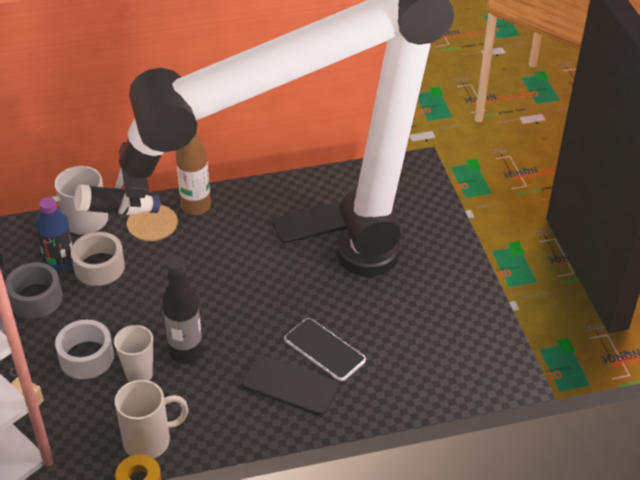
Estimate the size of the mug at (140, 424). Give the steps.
Physical size ~ 12.0 cm
Opposite edges: (126, 451), (160, 388)
Apparent size = sqrt((160 - 126)**2 + (451 - 388)**2) = 72 px
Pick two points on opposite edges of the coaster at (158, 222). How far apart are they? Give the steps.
Physical size ~ 9.5 cm
Opposite edges: (130, 232), (176, 217)
Apparent size = sqrt((176 - 130)**2 + (232 - 217)**2) = 48 px
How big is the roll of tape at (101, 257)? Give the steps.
Physical size ~ 9.2 cm
Opposite edges: (73, 263), (122, 253)
Apparent size = sqrt((122 - 73)**2 + (263 - 253)**2) = 50 px
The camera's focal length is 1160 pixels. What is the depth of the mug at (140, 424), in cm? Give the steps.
Distance = focal length * physical size / apparent size = 1160 * 12.0 / 72 = 193.3 cm
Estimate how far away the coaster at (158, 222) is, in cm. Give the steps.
Distance = focal length * physical size / apparent size = 1160 * 9.5 / 48 = 229.6 cm
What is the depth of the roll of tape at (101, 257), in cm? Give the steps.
Distance = focal length * physical size / apparent size = 1160 * 9.2 / 50 = 213.4 cm
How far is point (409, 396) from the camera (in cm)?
200.9
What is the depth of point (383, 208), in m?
2.114
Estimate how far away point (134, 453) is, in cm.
190.6
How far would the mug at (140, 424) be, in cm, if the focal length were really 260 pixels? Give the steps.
Distance = focal length * physical size / apparent size = 260 * 12.0 / 72 = 43.3 cm
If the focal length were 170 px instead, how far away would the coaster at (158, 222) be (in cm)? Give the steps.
Distance = focal length * physical size / apparent size = 170 * 9.5 / 48 = 33.6 cm
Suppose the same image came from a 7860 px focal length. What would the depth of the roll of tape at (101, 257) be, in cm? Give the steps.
Distance = focal length * physical size / apparent size = 7860 * 9.2 / 50 = 1446.2 cm
